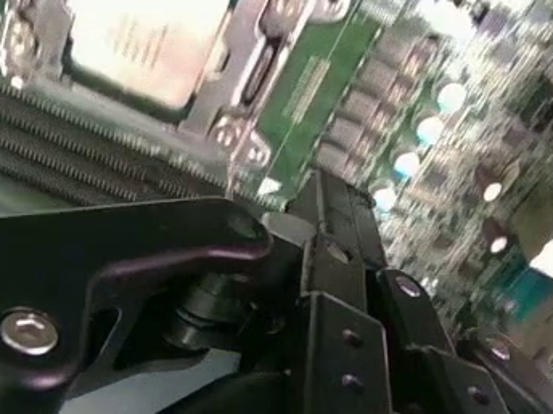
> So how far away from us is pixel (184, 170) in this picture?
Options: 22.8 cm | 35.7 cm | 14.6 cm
22.8 cm
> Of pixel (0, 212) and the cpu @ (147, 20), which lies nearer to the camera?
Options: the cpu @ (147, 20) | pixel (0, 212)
the cpu @ (147, 20)
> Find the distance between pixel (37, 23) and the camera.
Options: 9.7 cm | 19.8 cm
19.8 cm
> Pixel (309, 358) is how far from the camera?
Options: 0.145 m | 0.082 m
0.082 m
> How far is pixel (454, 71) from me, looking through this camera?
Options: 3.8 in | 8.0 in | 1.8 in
8.0 in
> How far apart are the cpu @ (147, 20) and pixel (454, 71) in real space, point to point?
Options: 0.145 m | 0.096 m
0.096 m
